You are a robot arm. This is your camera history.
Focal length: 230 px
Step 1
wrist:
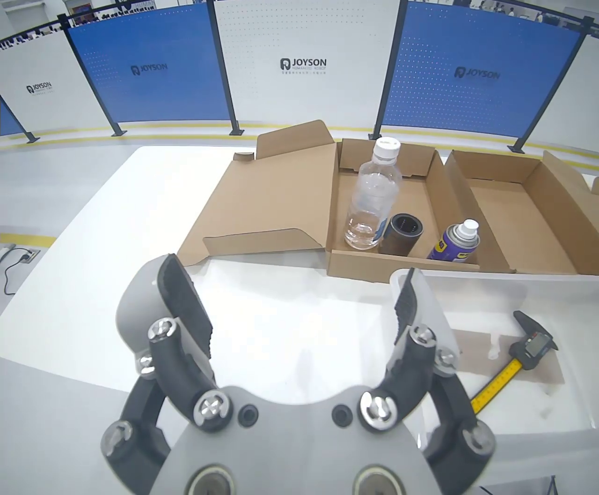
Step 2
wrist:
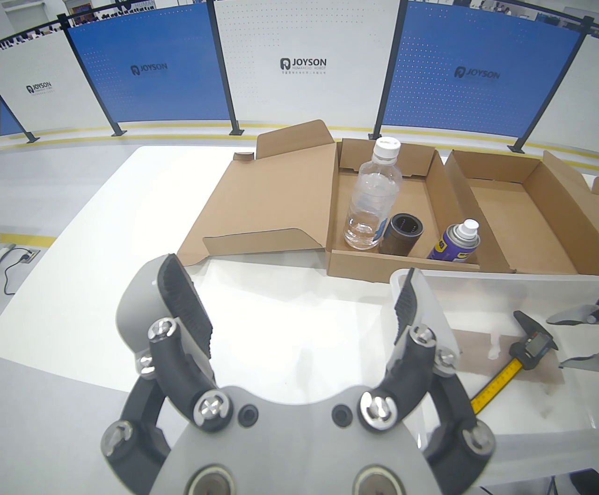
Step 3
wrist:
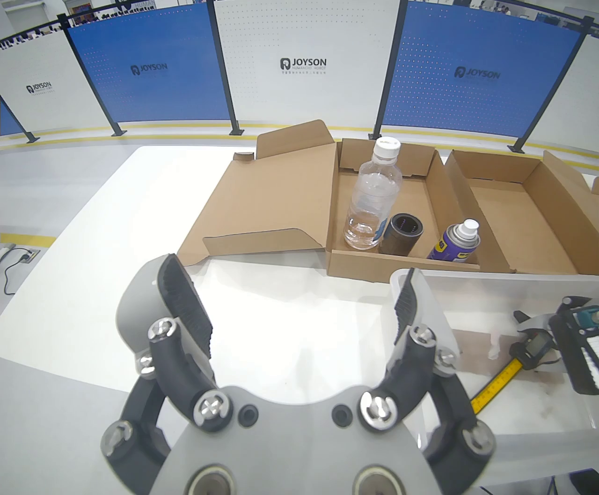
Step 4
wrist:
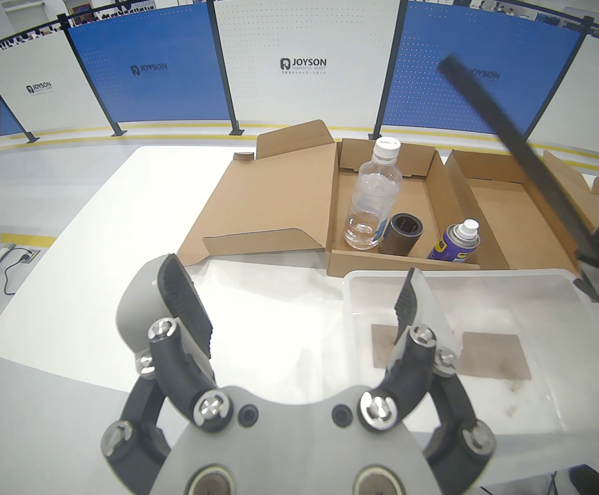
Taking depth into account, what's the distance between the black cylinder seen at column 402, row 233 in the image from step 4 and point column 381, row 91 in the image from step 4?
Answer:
approx. 230.2 cm
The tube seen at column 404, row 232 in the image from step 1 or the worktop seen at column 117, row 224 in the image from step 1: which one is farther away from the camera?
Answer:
the worktop
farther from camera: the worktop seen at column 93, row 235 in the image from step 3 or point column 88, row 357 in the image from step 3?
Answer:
the worktop seen at column 93, row 235 in the image from step 3
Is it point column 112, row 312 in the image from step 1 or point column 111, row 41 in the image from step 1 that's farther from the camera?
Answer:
point column 111, row 41 in the image from step 1
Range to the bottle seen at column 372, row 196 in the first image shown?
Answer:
approx. 30.5 cm
